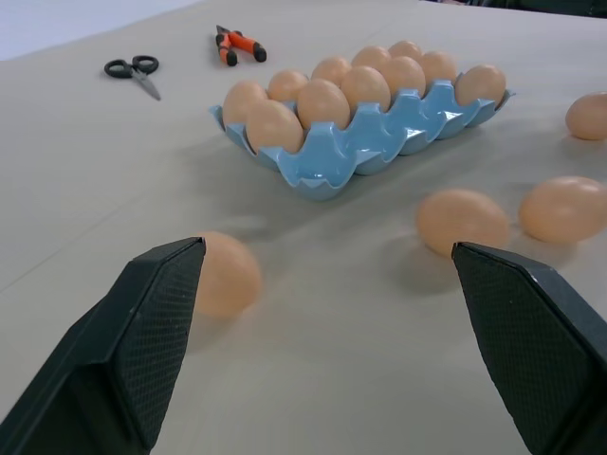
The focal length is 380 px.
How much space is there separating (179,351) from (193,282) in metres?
0.017

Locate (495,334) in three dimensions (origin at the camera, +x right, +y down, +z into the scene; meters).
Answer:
(0.043, 0.023, 0.080)

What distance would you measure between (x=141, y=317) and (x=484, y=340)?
0.074 metres

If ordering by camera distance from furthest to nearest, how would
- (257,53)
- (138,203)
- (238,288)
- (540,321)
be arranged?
(257,53) > (138,203) > (238,288) > (540,321)

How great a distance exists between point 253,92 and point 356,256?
0.153 meters

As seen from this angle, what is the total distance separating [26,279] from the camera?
0.220m

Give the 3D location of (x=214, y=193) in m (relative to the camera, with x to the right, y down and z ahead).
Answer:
(-0.064, -0.027, 0.283)

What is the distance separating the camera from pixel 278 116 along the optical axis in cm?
26.5

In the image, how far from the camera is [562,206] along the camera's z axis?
0.202 metres

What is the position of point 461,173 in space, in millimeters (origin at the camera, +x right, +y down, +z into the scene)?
(129, -45, 297)

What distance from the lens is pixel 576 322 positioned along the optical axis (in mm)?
61

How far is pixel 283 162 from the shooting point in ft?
0.836

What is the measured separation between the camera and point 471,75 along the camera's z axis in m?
0.306

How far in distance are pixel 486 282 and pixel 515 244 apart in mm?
167

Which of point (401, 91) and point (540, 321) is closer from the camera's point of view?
point (540, 321)

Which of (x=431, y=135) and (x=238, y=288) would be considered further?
(x=431, y=135)

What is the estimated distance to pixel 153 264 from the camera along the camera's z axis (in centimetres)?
7.4

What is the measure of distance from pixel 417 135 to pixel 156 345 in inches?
9.95

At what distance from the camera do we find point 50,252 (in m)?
0.237

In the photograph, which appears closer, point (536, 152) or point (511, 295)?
point (511, 295)

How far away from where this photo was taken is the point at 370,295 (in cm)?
20.2

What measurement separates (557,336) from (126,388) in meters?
0.072

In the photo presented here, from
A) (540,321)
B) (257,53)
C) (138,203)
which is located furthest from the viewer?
(257,53)
